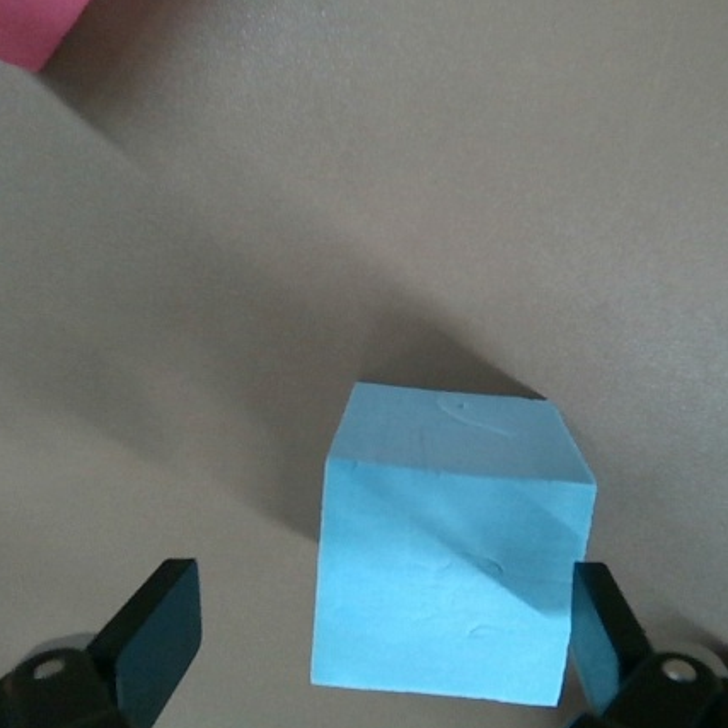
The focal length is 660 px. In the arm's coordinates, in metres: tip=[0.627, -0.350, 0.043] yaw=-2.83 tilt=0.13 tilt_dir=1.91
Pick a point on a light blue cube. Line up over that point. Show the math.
Light blue cube: at (445, 561)
Spot straight below the gripper: (385, 601)
Gap right in the image ≈ 0.015 m
Gap up in the image ≈ 0.017 m
Image right, in the arm's axes = (cos(yaw), sin(yaw)) = (cos(-2.83), sin(-2.83)) = (-0.952, -0.307)
Image up, in the arm's axes = (-sin(yaw), cos(yaw)) = (0.307, -0.952)
Move = gap right × image right + gap up × image up = 0.015 × (-0.952, -0.307) + 0.017 × (0.307, -0.952) = (-0.009, -0.021) m
Goal = tip + move = (0.627, -0.350) + (-0.009, -0.021) = (0.618, -0.371) m
Distance to move = √((-0.009)² + (-0.021)²) = 0.023 m
Already lined up (within 0.02 m)? 0.023 ≥ 0.02, so no
